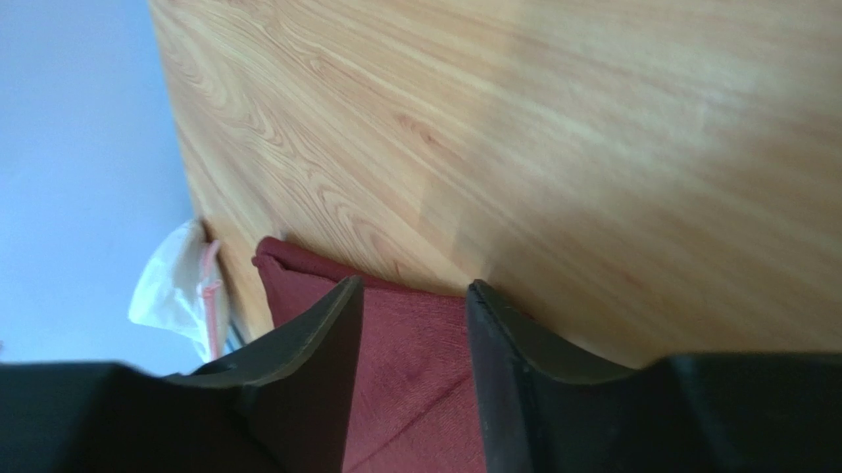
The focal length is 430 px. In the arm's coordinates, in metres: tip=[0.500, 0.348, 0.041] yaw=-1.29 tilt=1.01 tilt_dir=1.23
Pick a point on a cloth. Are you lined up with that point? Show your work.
Cloth: at (413, 424)
Where the gripper would land if lowered vertically: (459, 266)
Offset right in the picture ≈ -0.027 m
Offset up in the picture ≈ -0.098 m
Picture right, in the arm's axes = (cos(yaw), sin(yaw)) = (cos(-1.29), sin(-1.29)) = (0.277, -0.961)
Picture up, in the arm's axes = (-sin(yaw), cos(yaw)) = (0.961, 0.277)
Move = offset right × picture right + offset up × picture up = -0.027 × (0.277, -0.961) + (-0.098) × (0.961, 0.277) = (-0.102, -0.001) m
New position = tip + move = (0.500, 0.348) + (-0.102, -0.001) = (0.398, 0.347) m
Length of the move = √((-0.102)² + (-0.001)²) = 0.102 m
Lined up (within 0.02 m)? 0.102 ≥ 0.02, so no
